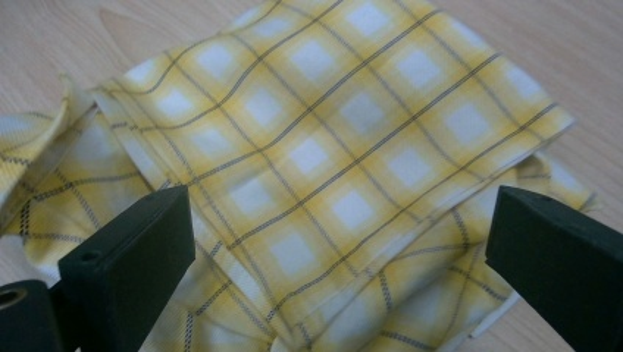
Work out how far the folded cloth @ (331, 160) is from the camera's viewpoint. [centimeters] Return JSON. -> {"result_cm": 13.5}
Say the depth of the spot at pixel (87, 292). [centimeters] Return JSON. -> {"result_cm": 5.5}
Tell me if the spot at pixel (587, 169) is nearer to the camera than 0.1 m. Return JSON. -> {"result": false}
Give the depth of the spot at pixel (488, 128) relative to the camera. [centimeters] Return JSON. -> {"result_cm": 12.8}
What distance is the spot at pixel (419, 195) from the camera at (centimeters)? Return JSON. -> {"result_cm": 12.4}
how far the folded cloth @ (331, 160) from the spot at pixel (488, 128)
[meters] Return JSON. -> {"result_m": 0.064}
